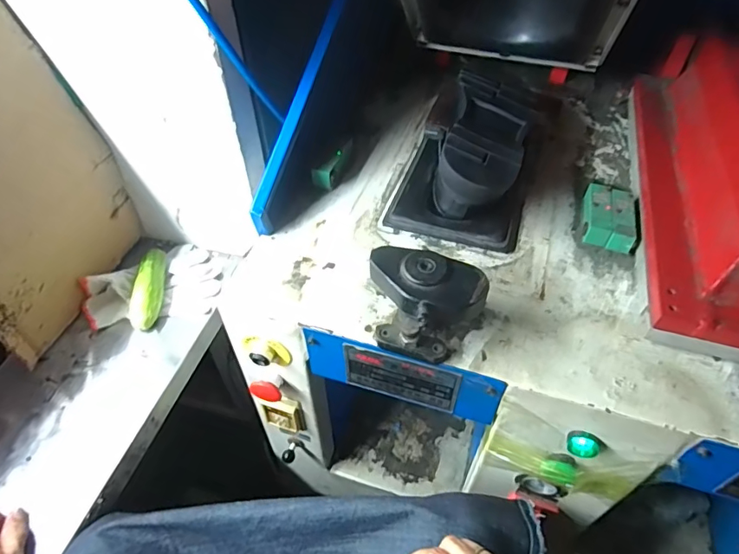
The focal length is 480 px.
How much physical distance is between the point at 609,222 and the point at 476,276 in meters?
0.21

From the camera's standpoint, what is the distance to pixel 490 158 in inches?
20.83

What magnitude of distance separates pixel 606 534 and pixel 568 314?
43.3 cm

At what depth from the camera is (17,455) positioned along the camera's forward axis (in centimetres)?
57.0

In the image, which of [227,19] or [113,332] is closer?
[227,19]

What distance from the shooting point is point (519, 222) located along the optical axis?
57.9 cm

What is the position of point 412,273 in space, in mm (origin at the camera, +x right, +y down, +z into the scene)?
(40, -4, 433)

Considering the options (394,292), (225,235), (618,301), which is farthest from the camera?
(225,235)

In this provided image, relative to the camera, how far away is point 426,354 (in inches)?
17.51

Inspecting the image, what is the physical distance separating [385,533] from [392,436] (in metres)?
0.32

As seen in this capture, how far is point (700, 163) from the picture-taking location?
0.54m

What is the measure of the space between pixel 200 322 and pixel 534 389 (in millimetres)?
473

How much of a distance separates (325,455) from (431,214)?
17.22 inches

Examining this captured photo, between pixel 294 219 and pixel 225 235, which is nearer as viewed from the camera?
pixel 294 219

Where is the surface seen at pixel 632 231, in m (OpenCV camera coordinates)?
(0.293, -0.051, 0.525)

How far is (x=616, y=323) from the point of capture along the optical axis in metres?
0.48

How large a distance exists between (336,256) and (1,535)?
43.7 centimetres

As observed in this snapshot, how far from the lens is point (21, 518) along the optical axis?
512mm

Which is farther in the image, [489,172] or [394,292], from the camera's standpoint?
[489,172]

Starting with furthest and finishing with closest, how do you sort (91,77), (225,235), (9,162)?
(225,235) → (91,77) → (9,162)

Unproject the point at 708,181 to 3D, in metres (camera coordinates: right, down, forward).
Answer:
(0.372, -0.105, 0.515)

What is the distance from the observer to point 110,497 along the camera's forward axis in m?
0.56

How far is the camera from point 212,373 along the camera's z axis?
1098 millimetres
